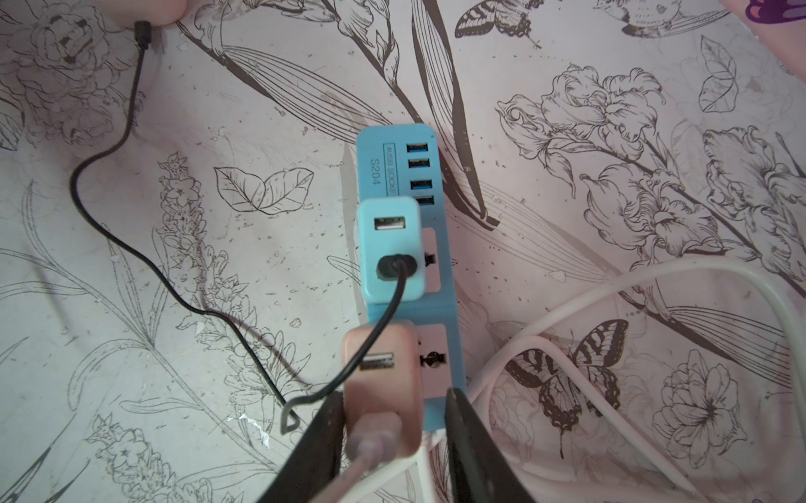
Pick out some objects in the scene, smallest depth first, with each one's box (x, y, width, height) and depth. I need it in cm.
1. pink object: [343, 321, 81, 136]; 9.9 cm
2. light blue usb charger: [357, 196, 69, 107]; 11.3 cm
3. white cable: [342, 430, 103, 73]; 16.1 cm
4. white cable: [416, 438, 22, 65]; 16.2 cm
5. blue power strip: [356, 124, 110, 307]; 16.5 cm

